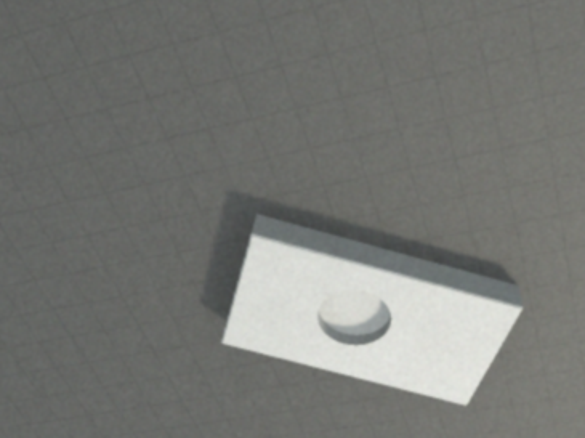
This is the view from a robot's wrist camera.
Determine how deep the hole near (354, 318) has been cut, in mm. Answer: 4 millimetres
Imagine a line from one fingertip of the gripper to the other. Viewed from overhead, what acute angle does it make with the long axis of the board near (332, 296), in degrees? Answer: 16 deg
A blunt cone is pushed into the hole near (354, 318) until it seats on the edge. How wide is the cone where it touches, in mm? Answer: 21 millimetres
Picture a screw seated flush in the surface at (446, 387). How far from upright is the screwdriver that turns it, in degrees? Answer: 0 deg
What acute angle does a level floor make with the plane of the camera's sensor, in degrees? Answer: 36 deg
